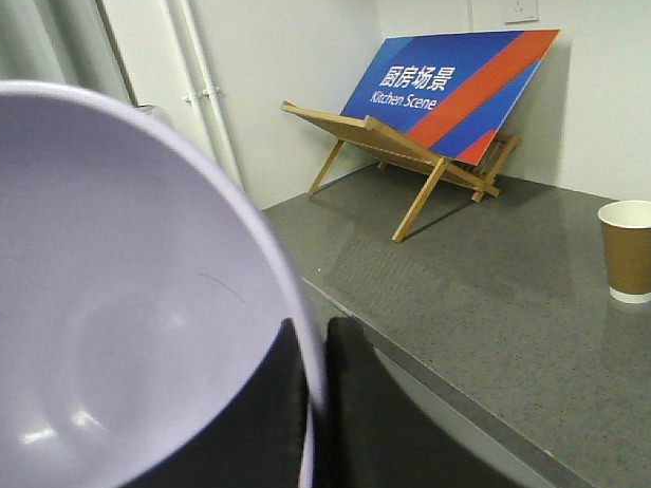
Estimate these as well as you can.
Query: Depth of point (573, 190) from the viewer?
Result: 46.0 inches
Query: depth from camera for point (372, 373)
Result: 3.6 inches
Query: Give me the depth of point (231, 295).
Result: 6.0 inches
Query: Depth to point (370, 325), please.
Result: 34.1 inches
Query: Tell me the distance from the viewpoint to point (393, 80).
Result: 54.0 inches
